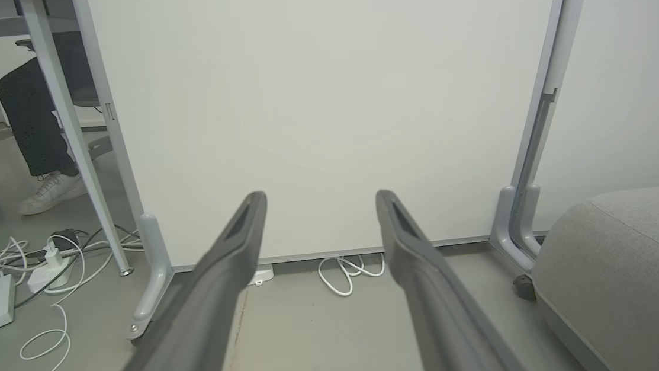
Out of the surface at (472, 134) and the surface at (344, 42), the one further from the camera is the surface at (472, 134).
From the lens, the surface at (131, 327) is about 62.7 centimeters away.
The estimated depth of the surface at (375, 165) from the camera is 72.9 centimeters.
